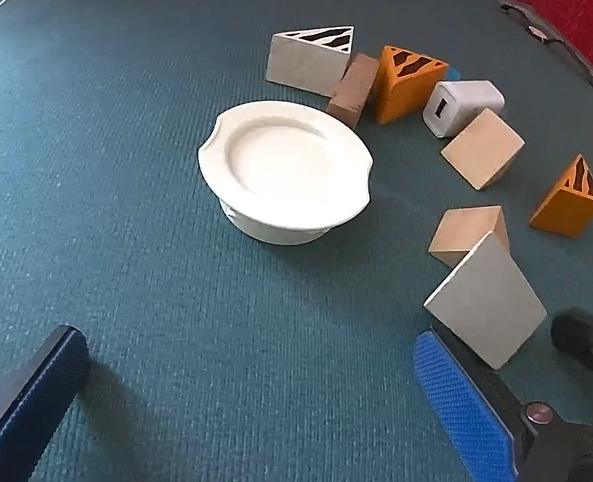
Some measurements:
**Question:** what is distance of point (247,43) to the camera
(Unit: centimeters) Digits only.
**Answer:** 23.6

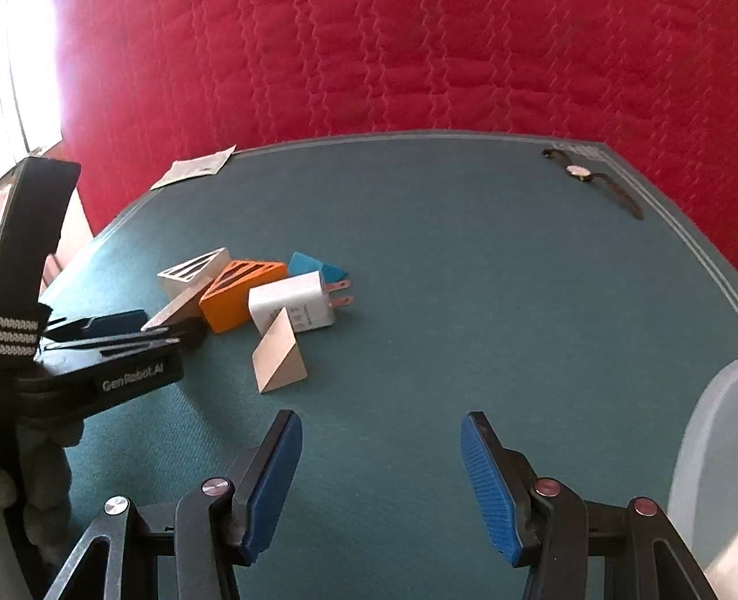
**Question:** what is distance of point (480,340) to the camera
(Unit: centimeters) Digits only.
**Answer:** 19.0

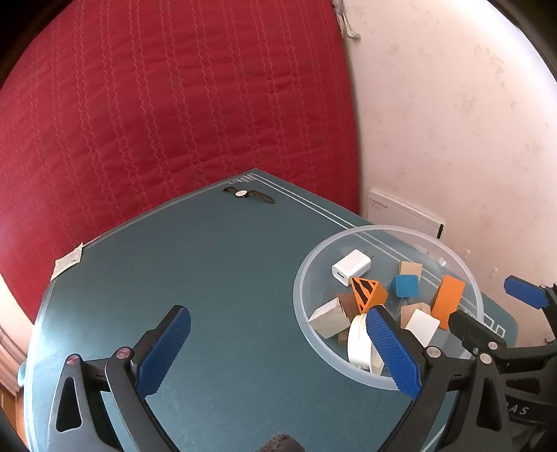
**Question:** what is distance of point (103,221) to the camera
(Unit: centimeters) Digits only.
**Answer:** 50.6

